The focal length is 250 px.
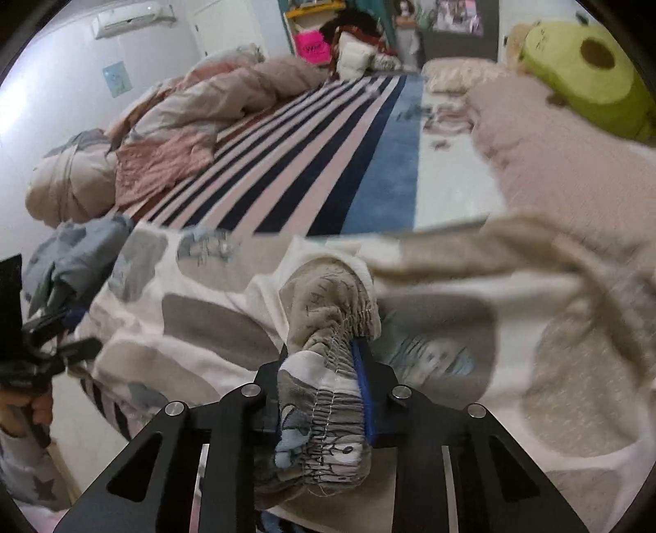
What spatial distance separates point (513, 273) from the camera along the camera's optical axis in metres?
0.118

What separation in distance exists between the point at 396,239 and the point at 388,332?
71 mm

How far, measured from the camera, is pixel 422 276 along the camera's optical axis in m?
0.153

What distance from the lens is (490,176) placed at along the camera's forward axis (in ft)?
0.770

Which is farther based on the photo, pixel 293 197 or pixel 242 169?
pixel 242 169

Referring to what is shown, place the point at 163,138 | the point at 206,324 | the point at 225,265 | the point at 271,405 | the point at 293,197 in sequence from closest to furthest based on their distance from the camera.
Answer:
the point at 271,405, the point at 206,324, the point at 225,265, the point at 293,197, the point at 163,138

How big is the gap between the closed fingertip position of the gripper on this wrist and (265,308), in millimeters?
39

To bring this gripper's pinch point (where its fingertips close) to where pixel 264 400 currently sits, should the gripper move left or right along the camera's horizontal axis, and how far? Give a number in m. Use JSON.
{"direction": "left", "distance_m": 0.020}

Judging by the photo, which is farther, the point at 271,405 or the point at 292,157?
the point at 292,157

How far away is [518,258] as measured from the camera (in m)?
0.119

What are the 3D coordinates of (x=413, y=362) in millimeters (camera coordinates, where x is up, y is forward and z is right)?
(-46, 129, 51)

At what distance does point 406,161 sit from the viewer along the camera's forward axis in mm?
300

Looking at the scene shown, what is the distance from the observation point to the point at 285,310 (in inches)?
5.01

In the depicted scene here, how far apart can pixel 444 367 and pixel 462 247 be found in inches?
2.98

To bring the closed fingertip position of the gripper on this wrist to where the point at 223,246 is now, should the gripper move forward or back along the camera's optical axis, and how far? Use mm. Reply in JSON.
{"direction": "forward", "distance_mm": 48}

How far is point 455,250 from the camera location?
145mm

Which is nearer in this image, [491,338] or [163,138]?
[491,338]

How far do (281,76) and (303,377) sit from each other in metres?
1.023

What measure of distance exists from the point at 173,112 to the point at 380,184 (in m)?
0.751

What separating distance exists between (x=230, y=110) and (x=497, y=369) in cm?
93.1

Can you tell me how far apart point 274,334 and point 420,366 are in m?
0.083

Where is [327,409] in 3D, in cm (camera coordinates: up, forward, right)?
(-4.3, 7.5, 0.2)

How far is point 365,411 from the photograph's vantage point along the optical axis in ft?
0.237

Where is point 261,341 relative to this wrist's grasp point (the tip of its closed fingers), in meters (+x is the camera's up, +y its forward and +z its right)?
(0.002, 0.005, -0.034)

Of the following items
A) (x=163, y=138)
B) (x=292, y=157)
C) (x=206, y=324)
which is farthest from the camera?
(x=163, y=138)

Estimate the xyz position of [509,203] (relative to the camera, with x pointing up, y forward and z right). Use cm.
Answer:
(7.4, 18.8, 18.4)

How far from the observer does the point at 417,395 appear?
72 millimetres
